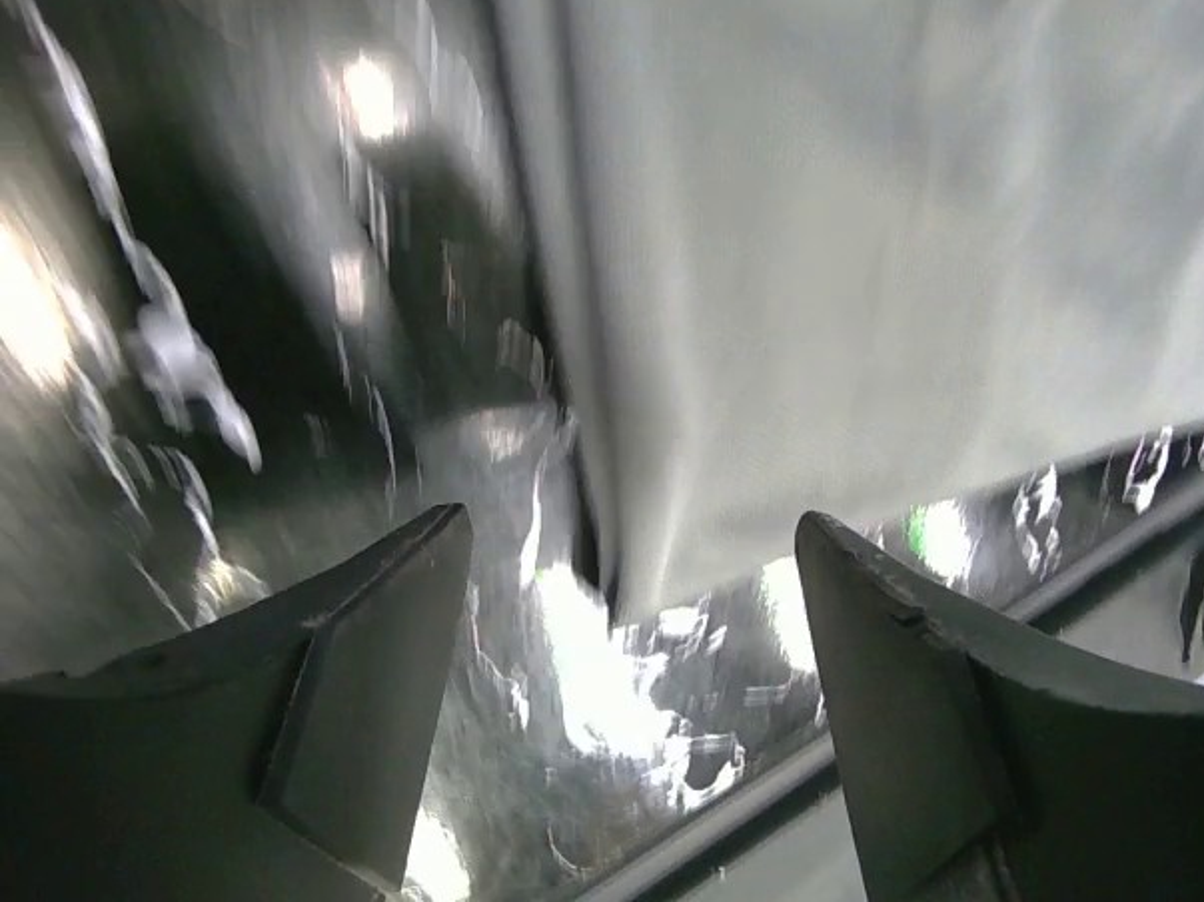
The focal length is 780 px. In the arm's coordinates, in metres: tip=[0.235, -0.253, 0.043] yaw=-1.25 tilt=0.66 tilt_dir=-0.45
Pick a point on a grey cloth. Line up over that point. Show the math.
Grey cloth: at (903, 218)
Where the gripper would land: (562, 461)
Gap right in the image ≈ 0.078 m
Gap up in the image ≈ 0.052 m
Image right, in the arm's axes = (cos(yaw), sin(yaw)) = (cos(-1.25), sin(-1.25)) = (0.315, -0.949)
Image up, in the arm's axes = (-sin(yaw), cos(yaw)) = (0.949, 0.315)
Move = gap right * image right + gap up * image up = 0.078 * (0.315, -0.949) + 0.052 * (0.949, 0.315) = (0.074, -0.058) m
Target = tip + move = (0.235, -0.253) + (0.074, -0.058) = (0.309, -0.311) m
Distance to move = sqrt(0.074^2 + (-0.058)^2) = 0.094 m
Already lined up (within 0.02 m)? 0.094 >= 0.02, so no
